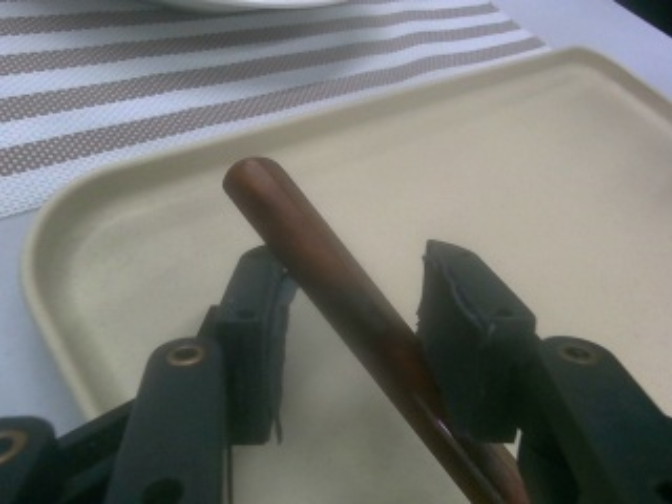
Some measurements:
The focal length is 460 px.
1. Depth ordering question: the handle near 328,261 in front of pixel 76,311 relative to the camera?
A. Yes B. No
A
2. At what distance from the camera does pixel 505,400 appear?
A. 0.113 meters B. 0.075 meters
B
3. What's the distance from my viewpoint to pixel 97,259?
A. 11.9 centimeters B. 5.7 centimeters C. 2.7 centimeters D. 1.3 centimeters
A
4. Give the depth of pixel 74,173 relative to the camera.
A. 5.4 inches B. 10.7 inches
A
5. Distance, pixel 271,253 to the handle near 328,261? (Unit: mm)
14 millimeters.
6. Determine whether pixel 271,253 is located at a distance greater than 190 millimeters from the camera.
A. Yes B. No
B
